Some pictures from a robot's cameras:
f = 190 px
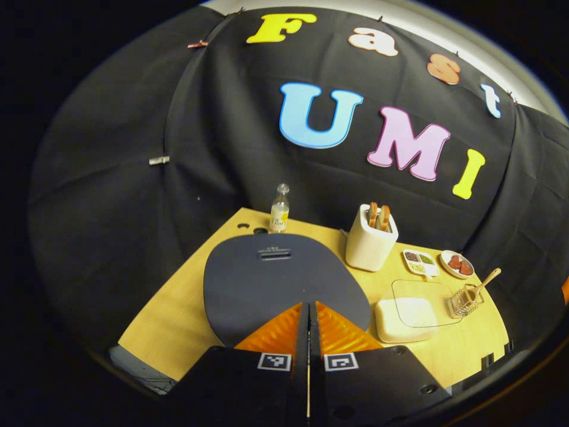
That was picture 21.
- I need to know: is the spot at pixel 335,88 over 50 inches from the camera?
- no
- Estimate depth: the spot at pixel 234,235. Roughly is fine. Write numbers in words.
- twenty-five inches
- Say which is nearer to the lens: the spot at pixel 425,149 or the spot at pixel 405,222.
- the spot at pixel 425,149
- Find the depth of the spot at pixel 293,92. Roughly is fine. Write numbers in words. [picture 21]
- twenty-four inches
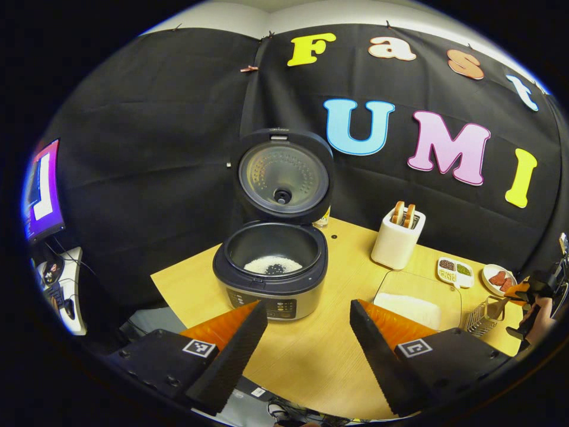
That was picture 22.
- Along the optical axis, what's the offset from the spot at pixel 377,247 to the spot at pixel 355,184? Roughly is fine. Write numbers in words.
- ten inches
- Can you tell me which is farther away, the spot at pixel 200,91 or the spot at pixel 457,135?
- the spot at pixel 200,91
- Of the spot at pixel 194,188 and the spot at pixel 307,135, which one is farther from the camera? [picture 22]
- the spot at pixel 194,188
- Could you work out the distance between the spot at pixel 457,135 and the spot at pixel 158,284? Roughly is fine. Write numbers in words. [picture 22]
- forty-seven inches
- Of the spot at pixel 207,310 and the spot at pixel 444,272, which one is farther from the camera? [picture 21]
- the spot at pixel 444,272
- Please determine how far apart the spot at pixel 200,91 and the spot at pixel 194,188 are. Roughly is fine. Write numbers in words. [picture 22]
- twenty-three inches
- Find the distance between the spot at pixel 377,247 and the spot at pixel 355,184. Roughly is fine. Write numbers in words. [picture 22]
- fifteen inches
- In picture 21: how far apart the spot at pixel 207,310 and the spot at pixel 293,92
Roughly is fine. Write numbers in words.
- thirty-one inches
